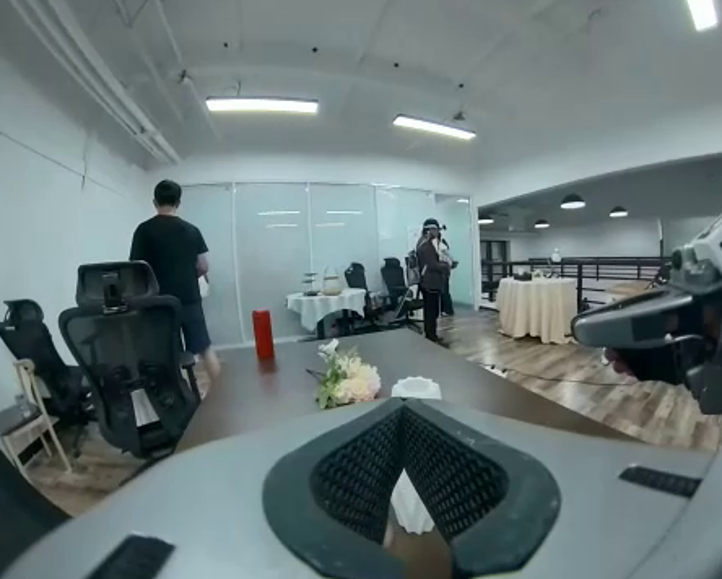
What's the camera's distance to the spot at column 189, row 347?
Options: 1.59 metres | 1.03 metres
1.59 metres
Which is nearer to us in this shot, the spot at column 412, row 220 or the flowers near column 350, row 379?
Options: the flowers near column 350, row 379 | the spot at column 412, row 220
the flowers near column 350, row 379
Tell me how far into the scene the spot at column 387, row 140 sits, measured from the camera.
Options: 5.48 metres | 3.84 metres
3.84 metres
